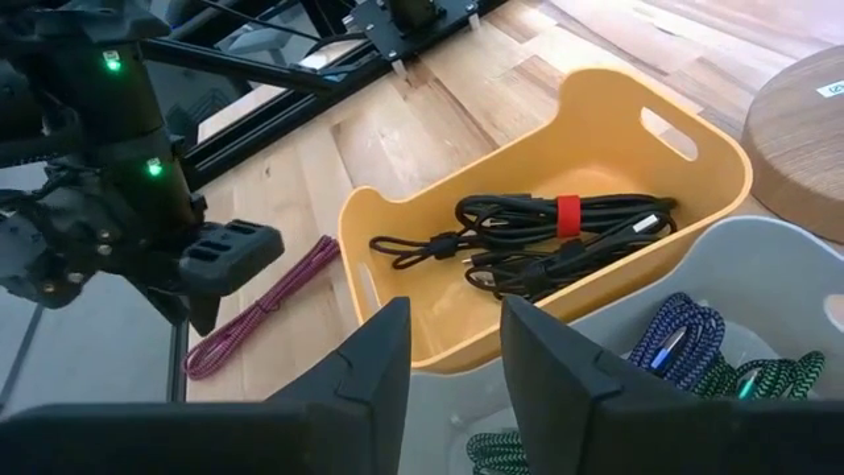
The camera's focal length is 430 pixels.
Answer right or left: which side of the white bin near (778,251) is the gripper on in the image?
left
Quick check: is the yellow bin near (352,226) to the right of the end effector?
Nope.
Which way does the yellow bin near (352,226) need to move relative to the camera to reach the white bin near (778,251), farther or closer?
closer
